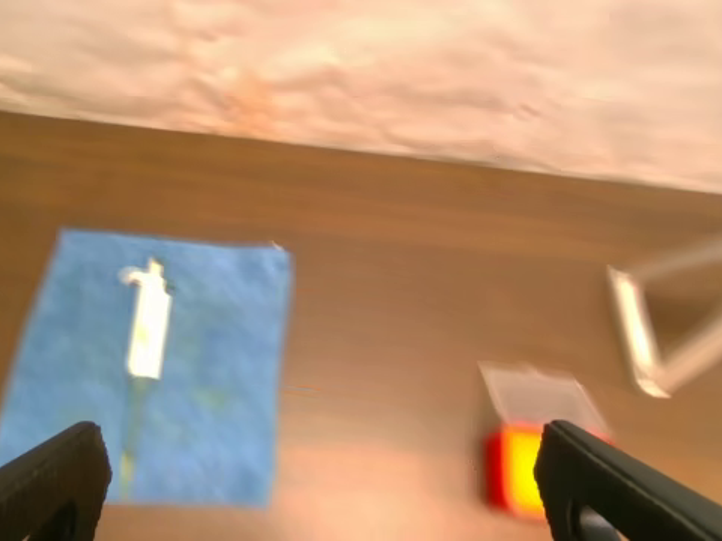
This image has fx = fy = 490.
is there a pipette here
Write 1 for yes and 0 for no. 1
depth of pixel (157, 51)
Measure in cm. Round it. 57
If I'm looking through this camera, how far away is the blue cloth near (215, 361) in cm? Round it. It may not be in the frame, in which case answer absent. 55
